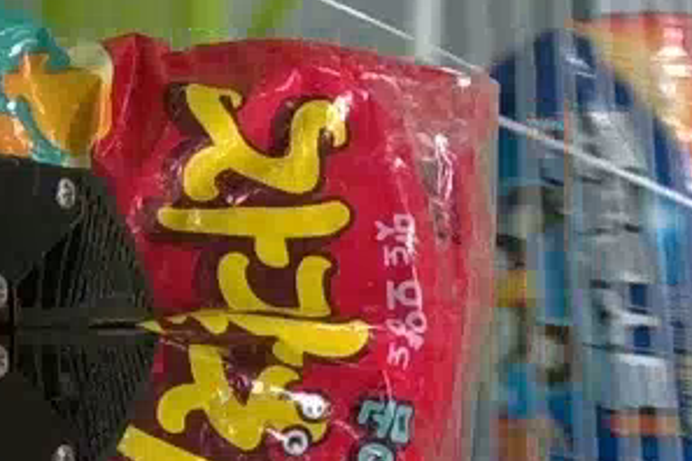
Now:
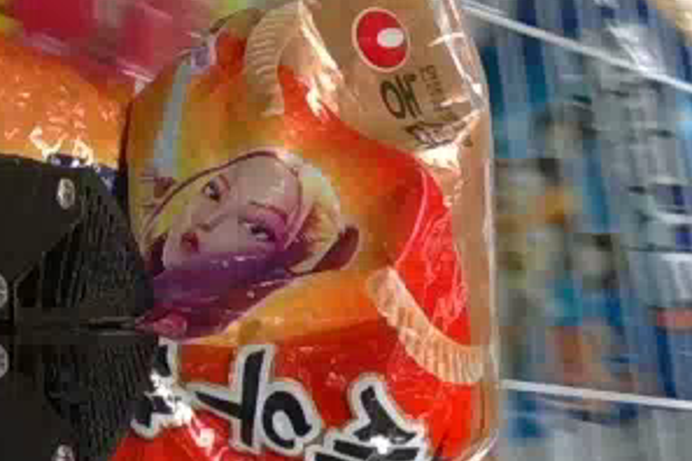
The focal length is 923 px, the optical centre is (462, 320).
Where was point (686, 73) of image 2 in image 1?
[661, 168]
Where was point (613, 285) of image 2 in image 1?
[566, 380]
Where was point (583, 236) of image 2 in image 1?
[540, 325]
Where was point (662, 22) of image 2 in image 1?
[643, 111]
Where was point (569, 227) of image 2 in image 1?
[526, 313]
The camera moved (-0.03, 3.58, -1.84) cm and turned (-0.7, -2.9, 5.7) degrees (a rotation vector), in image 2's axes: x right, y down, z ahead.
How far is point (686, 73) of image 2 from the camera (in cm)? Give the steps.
Same point in image 1: (661, 168)
Lens distortion: small
With the camera's turn undone = (661, 168) rotated by (0.7, 2.9, -5.7) degrees = (694, 133)
Shift in y = 133 - 73 = 60 px
Pixels from centre = 133 - 320 = -187 px
Depth = (focal length · move down - pixels from centre · move ahead) / shift = (923 · 3.58 - (-187) · (-1.84)) / 60 = (3304.34 - 344.08) / 60 = 2960.26 / 60 = 49.3 cm
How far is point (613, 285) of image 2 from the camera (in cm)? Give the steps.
Same point in image 1: (566, 380)
Lens distortion: small
With the camera's turn undone = (566, 380) rotated by (0.7, 2.9, -5.7) degrees = (618, 356)
Shift in y = 356 - 285 = 71 px
Pixels from centre = 356 - 320 = 36 px
Depth = (focal length · move down - pixels from centre · move ahead) / shift = (923 · 3.58 - 36 · (-1.84)) / 71 = (3304.34 - (-66.24)) / 71 = 3370.58 / 71 = 47.5 cm
